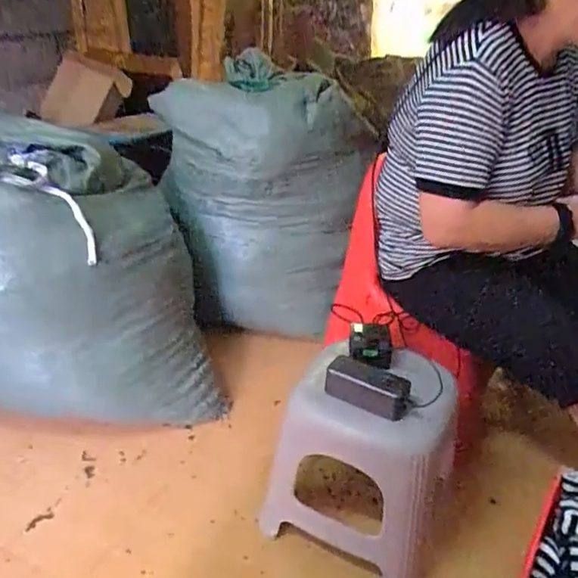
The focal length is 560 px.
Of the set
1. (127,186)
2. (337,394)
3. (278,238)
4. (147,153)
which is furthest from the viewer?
(147,153)

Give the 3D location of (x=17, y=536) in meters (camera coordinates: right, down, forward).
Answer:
(-0.514, 0.470, 1.060)

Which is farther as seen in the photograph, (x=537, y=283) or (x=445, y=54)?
(x=537, y=283)

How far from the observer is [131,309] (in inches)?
46.24

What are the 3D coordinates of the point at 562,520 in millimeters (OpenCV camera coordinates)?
(339, 287, 693)

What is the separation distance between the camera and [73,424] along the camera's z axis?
130.6 centimetres

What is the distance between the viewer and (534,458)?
1.14 meters

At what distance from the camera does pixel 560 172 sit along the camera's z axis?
1070 millimetres

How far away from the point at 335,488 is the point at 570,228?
2.225 ft

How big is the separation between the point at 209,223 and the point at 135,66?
1227 mm

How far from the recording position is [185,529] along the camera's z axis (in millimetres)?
1041

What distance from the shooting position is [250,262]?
1589 mm

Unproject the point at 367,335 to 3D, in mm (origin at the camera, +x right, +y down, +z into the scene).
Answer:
(143, 85, 1019)

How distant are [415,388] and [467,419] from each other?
381 millimetres

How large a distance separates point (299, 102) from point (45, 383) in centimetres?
90.4

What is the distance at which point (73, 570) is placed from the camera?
1.00 m

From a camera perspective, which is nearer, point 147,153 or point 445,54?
point 445,54

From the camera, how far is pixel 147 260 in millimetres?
1230

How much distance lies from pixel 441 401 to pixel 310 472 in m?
0.42

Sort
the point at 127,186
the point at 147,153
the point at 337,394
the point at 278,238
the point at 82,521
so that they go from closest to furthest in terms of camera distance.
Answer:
the point at 337,394 < the point at 82,521 < the point at 127,186 < the point at 278,238 < the point at 147,153

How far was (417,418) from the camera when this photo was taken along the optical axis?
876mm

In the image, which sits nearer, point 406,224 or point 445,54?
point 445,54

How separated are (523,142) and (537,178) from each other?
0.296ft
